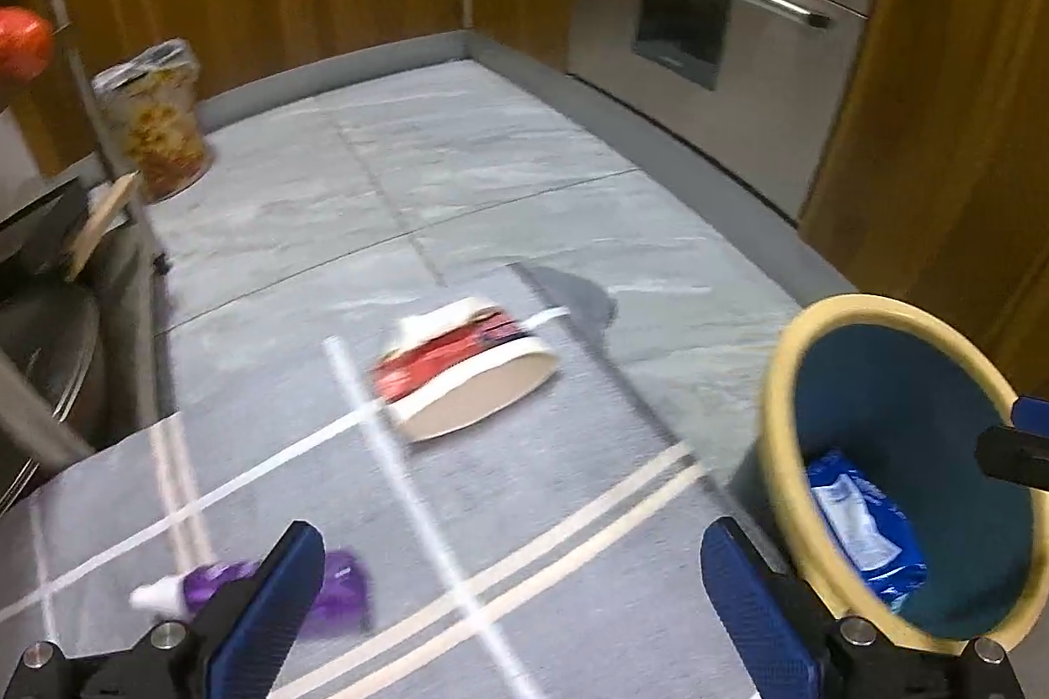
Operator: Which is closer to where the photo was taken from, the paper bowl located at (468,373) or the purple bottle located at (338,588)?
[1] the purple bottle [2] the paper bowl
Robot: [1] the purple bottle
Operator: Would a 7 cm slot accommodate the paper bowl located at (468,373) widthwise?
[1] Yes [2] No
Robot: [2] No
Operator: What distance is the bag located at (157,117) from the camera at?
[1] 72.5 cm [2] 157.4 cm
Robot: [1] 72.5 cm
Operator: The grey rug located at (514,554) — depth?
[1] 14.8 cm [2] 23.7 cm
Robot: [2] 23.7 cm
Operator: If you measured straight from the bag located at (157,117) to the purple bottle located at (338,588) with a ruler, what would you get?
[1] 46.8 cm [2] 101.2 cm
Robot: [2] 101.2 cm
